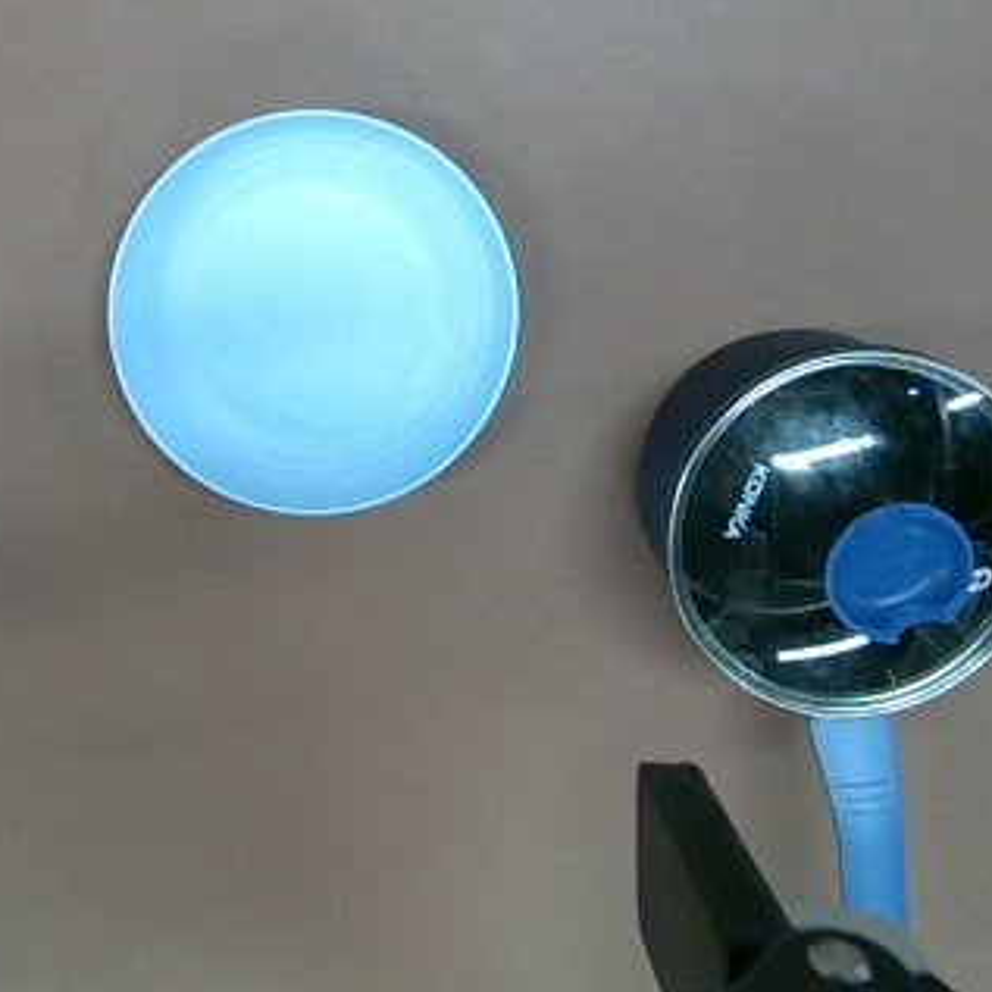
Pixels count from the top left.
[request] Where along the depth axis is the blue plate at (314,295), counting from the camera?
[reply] ~60.8 centimetres
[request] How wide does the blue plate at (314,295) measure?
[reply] ~19.9 centimetres
